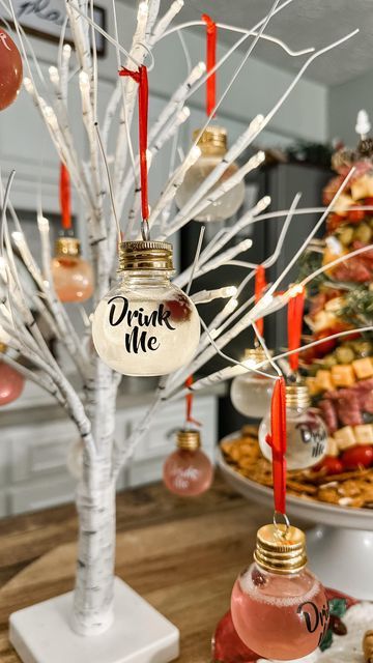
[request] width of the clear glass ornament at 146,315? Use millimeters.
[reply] Approx. 63 mm
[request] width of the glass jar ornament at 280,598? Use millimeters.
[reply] Approx. 59 mm
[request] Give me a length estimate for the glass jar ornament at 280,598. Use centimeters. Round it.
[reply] Approx. 9 cm
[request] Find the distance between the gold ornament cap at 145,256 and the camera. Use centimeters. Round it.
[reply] Approx. 43 cm
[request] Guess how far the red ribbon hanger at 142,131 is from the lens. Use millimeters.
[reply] Approx. 442 mm
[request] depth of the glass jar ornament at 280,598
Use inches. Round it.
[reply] Approx. 17 in
